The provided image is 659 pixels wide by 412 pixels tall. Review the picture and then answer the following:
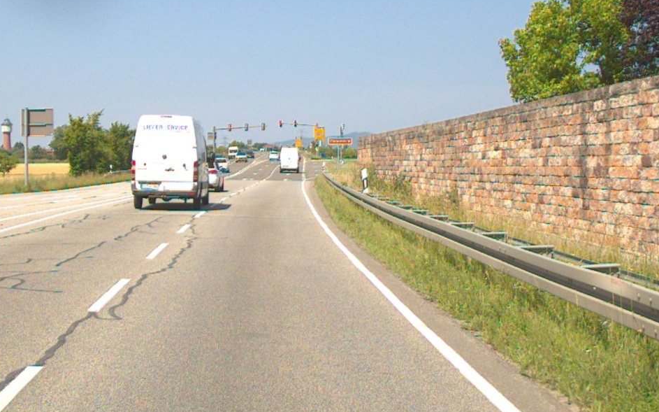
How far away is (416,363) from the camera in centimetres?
880

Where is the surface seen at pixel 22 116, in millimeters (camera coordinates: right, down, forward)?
(-21140, -5851, 76443)

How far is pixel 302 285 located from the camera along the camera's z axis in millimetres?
14082

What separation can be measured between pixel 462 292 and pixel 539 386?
456 cm

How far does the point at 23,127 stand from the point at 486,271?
68.0 meters

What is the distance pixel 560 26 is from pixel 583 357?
14160 mm

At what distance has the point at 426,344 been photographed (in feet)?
31.8

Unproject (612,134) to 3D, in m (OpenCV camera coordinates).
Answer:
(3.95, -0.95, 16.06)

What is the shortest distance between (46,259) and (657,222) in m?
8.61

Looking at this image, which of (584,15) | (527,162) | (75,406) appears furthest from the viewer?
(584,15)

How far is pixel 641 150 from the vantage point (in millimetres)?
14965

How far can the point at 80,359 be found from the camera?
334 inches

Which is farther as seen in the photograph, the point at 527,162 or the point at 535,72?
the point at 535,72

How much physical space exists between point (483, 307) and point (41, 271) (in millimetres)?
6280

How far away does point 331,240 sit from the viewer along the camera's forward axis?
2194cm

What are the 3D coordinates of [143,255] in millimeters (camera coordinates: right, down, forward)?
(-2897, 740, 17470)

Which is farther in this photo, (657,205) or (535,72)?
(535,72)

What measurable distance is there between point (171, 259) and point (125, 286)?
3.79m

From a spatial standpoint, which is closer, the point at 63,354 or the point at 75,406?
the point at 75,406

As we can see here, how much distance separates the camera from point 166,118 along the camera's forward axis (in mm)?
31329

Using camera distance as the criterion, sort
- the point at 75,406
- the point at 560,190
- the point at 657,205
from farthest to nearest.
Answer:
the point at 560,190, the point at 657,205, the point at 75,406

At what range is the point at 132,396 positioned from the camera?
7.30 meters

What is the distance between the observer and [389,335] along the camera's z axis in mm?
10143
